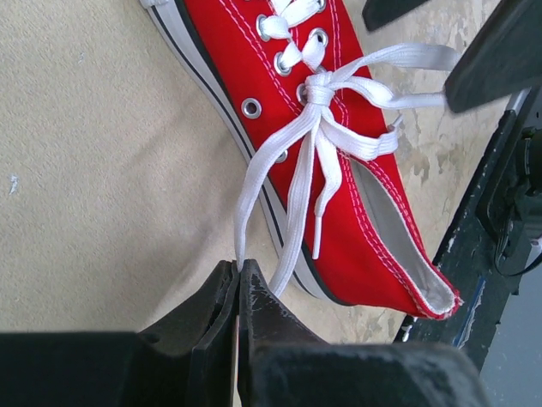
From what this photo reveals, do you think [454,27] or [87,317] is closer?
[87,317]

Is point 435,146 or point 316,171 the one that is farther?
point 435,146

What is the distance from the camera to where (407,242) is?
17.0cm

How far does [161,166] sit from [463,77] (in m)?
0.120

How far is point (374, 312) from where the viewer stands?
0.826 feet

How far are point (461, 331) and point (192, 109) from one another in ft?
0.930

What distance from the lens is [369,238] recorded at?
157 millimetres

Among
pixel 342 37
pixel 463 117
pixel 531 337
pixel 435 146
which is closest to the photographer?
pixel 342 37

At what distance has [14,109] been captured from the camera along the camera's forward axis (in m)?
0.128

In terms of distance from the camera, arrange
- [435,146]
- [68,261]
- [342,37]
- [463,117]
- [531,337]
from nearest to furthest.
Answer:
[68,261] → [342,37] → [435,146] → [463,117] → [531,337]

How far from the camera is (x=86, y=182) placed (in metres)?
0.142

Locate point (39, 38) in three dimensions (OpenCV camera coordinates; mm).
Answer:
(-86, -61, 132)

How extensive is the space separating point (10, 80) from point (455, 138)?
312mm

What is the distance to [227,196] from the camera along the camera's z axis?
18.2cm

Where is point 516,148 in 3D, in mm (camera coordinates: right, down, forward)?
(235, -52, 358)

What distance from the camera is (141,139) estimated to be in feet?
0.510

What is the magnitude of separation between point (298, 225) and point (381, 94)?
0.206ft

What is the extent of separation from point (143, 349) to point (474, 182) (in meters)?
0.359

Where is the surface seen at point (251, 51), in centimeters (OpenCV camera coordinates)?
(-0.7, -5.7, 13.8)

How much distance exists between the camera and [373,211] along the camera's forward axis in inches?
6.66

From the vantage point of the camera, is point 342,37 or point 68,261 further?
point 342,37

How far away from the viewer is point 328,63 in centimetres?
16.7

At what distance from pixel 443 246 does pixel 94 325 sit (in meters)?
0.267
